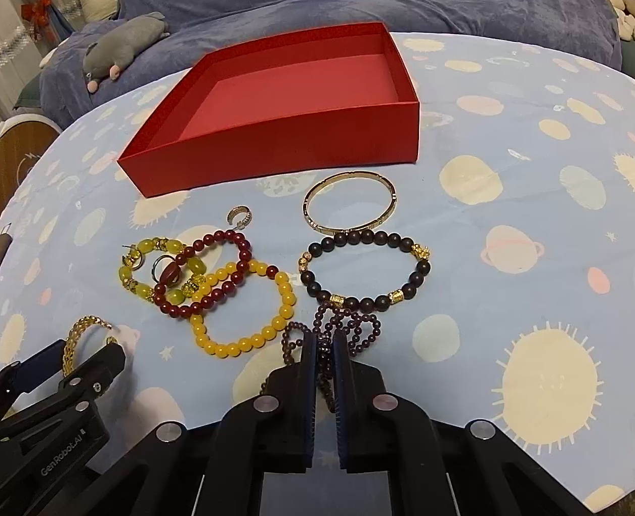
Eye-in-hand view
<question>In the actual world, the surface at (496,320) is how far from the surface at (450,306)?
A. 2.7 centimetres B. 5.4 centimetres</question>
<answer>A. 2.7 centimetres</answer>
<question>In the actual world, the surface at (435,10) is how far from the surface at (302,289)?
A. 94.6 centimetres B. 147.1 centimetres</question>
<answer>A. 94.6 centimetres</answer>
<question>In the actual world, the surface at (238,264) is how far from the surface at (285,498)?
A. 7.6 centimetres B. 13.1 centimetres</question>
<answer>B. 13.1 centimetres</answer>
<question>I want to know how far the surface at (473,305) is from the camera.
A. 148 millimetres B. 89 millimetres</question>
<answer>A. 148 millimetres</answer>
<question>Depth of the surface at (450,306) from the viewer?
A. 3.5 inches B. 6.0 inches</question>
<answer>B. 6.0 inches</answer>
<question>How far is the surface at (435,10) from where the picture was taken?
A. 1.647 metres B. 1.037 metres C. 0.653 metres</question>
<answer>C. 0.653 metres</answer>
